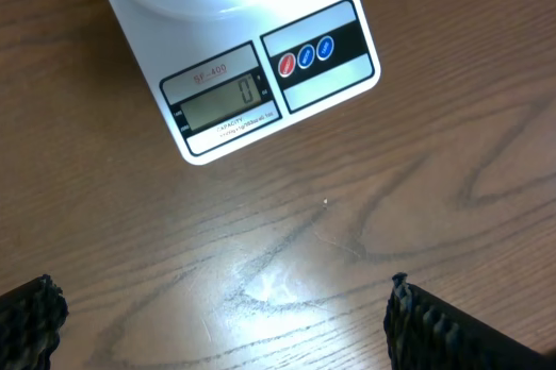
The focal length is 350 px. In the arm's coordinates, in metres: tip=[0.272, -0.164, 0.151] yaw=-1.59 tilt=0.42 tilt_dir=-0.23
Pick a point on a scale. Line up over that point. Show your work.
Scale: at (254, 56)
Going straight down, the gripper lands at: (206, 217)
Error right in the picture ≈ 0.029 m
Error up in the picture ≈ 0.110 m
Picture right, in the arm's axes = (cos(yaw), sin(yaw)) = (cos(-1.59), sin(-1.59)) = (-0.019, -1.000)
Picture up, in the arm's axes = (-sin(yaw), cos(yaw)) = (1.000, -0.019)
Move = error right × picture right + error up × picture up = 0.029 × (-0.019, -1.000) + 0.110 × (1.000, -0.019) = (0.109, -0.031) m
Target = tip + move = (0.272, -0.164) + (0.109, -0.031) = (0.381, -0.195) m
Distance to move = √(0.109² + (-0.031)²) = 0.113 m
Lined up before moving (within 0.02 m)? 0.113 ≥ 0.02, so no
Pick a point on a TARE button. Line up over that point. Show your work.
TARE button: at (325, 46)
Going straight down, the gripper lands at: (206, 217)
Error right in the picture ≈ 0.078 m
Error up in the picture ≈ 0.119 m
Picture right, in the arm's axes = (cos(yaw), sin(yaw)) = (cos(-1.59), sin(-1.59)) = (-0.019, -1.000)
Picture up, in the arm's axes = (-sin(yaw), cos(yaw)) = (1.000, -0.019)
Move = error right × picture right + error up × picture up = 0.078 × (-0.019, -1.000) + 0.119 × (1.000, -0.019) = (0.118, -0.080) m
Target = tip + move = (0.272, -0.164) + (0.118, -0.080) = (0.390, -0.244) m
Distance to move = √(0.118² + (-0.080)²) = 0.143 m
Lined up before moving (within 0.02 m)? 0.143 ≥ 0.02, so no
